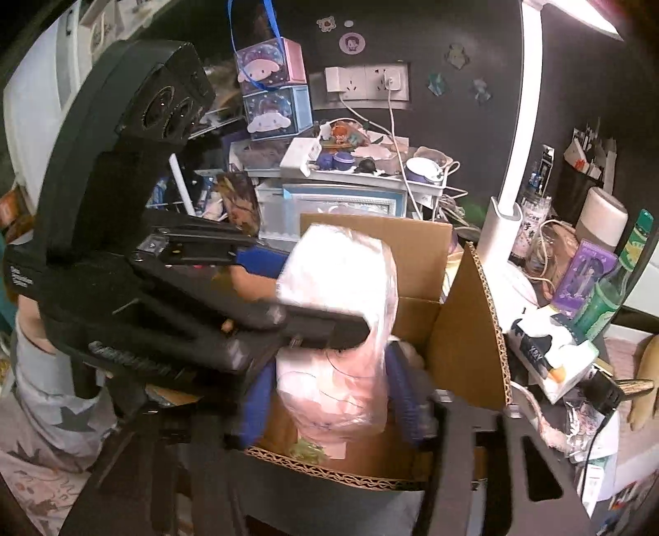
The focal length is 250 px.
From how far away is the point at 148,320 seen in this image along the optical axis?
6.5 cm

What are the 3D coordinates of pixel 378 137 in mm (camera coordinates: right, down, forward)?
(92, -265, 407)

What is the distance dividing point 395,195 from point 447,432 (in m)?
0.319

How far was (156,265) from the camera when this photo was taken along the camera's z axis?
8.2cm

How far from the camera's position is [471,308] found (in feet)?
0.466

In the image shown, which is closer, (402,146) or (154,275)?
(154,275)

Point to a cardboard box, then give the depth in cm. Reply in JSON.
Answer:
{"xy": [470, 330], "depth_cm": 13.9}

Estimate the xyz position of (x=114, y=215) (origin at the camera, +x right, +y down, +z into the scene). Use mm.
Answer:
(-85, -26, 71)

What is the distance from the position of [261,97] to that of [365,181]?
0.730 feet

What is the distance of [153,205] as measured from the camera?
43.3cm

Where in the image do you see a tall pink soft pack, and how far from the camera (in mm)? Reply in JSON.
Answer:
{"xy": [336, 388], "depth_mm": 108}

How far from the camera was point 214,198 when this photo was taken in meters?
0.443

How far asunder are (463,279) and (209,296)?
158 mm

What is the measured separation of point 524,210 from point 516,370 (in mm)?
262

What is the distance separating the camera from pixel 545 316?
0.237 meters

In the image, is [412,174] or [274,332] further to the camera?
[412,174]

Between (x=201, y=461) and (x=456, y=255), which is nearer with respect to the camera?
(x=201, y=461)

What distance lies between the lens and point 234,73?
360 mm

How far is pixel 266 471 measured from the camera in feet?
0.667
